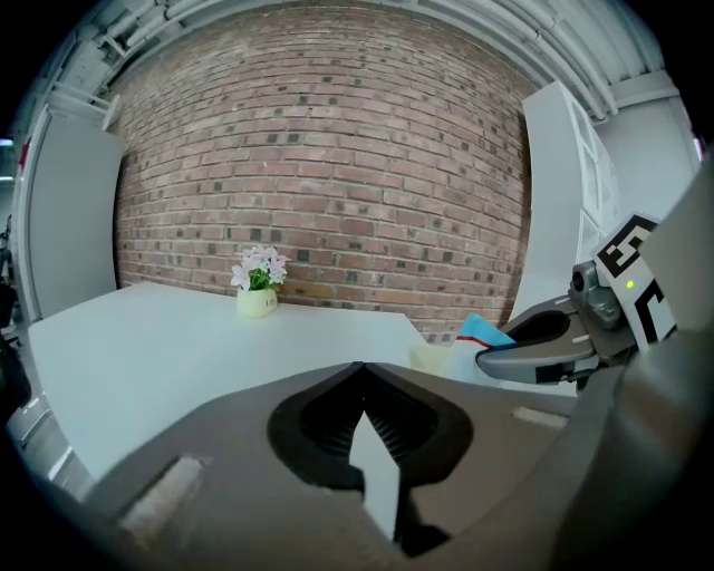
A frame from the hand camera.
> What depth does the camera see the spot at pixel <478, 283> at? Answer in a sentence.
The depth is 639 millimeters.
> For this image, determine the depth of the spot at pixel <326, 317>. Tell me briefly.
Approximately 496 millimeters.
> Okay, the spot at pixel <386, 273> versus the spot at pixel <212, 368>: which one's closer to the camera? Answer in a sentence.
It looks like the spot at pixel <212, 368> is nearer.
